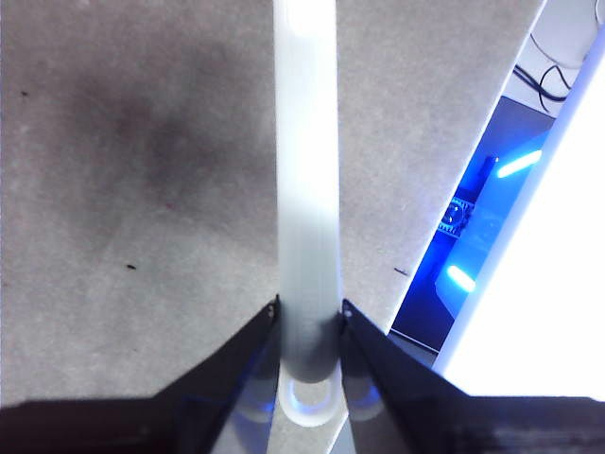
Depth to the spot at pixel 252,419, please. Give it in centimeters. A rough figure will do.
I'd estimate 10 centimeters.
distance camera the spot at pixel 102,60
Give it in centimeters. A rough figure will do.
25 centimeters from the camera.
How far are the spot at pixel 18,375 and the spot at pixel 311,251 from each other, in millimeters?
Just about 248 millimeters.
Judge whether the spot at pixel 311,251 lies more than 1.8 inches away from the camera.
yes
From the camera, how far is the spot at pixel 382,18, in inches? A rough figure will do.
The spot at pixel 382,18 sits about 9 inches away.
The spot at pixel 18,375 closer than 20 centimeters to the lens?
no
